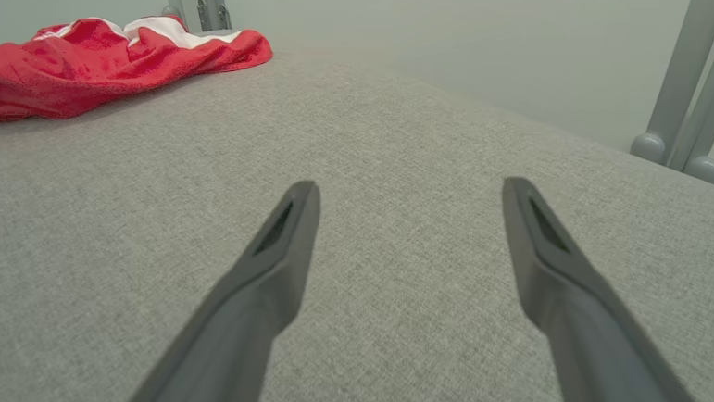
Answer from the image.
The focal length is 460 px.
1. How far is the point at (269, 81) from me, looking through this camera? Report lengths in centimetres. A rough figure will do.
40
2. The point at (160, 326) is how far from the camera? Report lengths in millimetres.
198
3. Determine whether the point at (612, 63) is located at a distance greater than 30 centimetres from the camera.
Yes.
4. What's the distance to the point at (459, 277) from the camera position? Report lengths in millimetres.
206
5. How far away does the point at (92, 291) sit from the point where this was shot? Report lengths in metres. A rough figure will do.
0.22
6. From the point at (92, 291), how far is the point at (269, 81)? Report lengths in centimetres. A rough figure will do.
24
